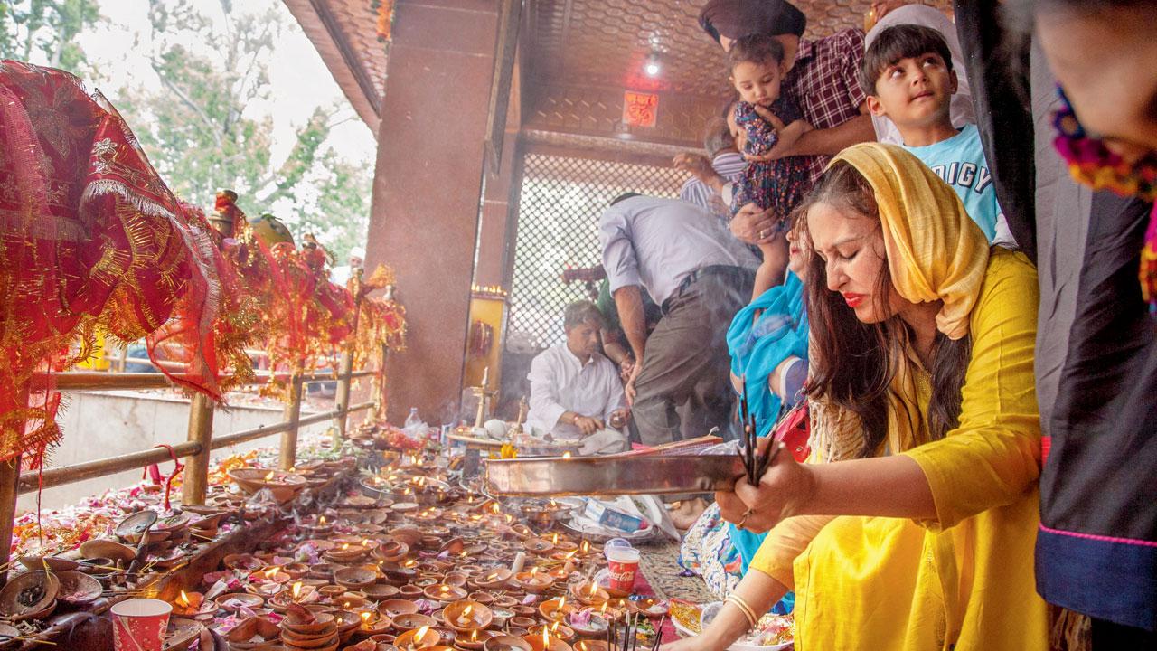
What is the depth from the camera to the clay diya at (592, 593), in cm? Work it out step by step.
Edge pixels: (572, 593), (609, 593)
Physical size parallel to the image plane ≈ 14.6 cm
Apparent size = 609 - 572 = 37 px
Focal length ≈ 670 px
Distance = focal length · physical size / apparent size = 670 · 14.6 / 37 = 264.4 cm
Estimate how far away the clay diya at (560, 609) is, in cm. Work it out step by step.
Edge pixels: (538, 609), (578, 609)
Physical size parallel to the image plane ≈ 14.5 cm
Apparent size = 578 - 538 = 40 px
Distance = focal length · physical size / apparent size = 670 · 14.5 / 40 = 242.9 cm
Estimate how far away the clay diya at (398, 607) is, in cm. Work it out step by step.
Edge pixels: (378, 611), (416, 604)
Physical size parallel to the image plane ≈ 13.6 cm
Apparent size = √((416 - 378)² + (611 - 604)²) = 39 px
Distance = focal length · physical size / apparent size = 670 · 13.6 / 39 = 233.6 cm
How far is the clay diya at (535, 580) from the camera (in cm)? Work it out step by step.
Edge pixels: (513, 585), (549, 573)
Physical size parallel to the image plane ≈ 15.4 cm
Apparent size = √((549 - 513)² + (585 - 573)²) = 38 px
Distance = focal length · physical size / apparent size = 670 · 15.4 / 38 = 271.5 cm
